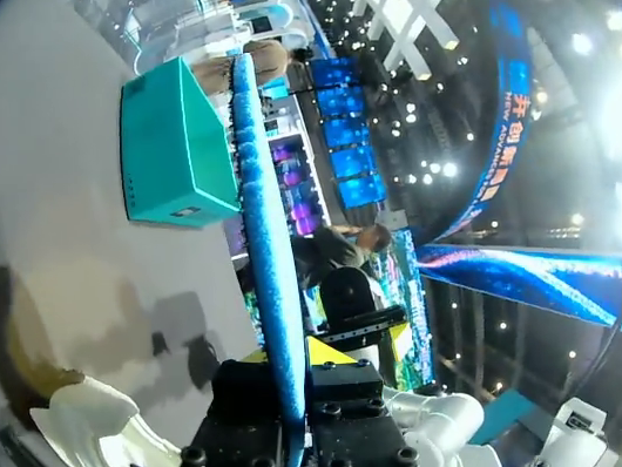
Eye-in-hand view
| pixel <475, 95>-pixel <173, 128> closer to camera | Pixel <173, 128> |
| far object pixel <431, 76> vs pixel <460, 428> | Pixel <431, 76> |
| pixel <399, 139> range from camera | 222.0 in |
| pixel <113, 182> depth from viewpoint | 12.2 in |
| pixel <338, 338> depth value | 11.3 in |
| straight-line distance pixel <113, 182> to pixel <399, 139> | 249.3 in |
